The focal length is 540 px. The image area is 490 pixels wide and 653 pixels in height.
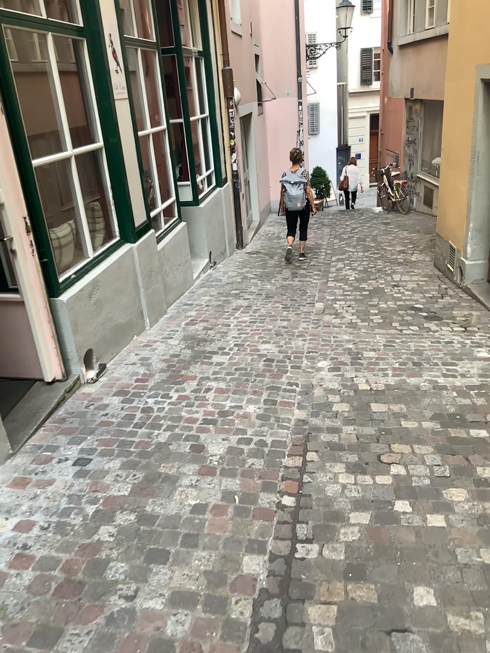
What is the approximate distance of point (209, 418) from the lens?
321 centimetres

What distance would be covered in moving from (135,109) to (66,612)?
387 cm

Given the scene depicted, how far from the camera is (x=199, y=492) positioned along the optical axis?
2500mm

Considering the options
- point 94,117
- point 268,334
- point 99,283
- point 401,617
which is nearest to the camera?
point 401,617

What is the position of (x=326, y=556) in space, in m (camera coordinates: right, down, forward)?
(0.32, 0.91, 2.08)

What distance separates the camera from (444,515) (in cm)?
227

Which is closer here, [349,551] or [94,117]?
[349,551]

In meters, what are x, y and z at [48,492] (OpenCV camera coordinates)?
(-0.90, 0.80, 2.50)

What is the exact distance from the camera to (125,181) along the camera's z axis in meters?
4.52

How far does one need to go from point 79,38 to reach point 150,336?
2290 mm

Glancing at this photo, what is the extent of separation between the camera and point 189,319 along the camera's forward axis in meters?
4.99

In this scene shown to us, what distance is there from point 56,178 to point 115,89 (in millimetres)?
847

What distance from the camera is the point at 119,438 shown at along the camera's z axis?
2979 millimetres

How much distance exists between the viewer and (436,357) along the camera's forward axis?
401 cm

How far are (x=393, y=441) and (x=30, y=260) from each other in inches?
91.2

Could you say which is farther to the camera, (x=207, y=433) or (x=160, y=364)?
(x=160, y=364)

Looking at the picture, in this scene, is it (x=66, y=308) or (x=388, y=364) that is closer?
(x=66, y=308)

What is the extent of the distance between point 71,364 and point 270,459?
1.54 m

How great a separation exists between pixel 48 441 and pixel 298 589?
164cm

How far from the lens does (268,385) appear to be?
3645 millimetres

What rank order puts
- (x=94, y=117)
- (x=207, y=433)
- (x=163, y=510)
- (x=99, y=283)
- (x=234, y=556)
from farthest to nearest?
(x=94, y=117), (x=99, y=283), (x=207, y=433), (x=163, y=510), (x=234, y=556)

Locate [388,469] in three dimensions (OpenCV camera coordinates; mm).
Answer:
(694, 723, 2619)

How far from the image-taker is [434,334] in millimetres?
4492
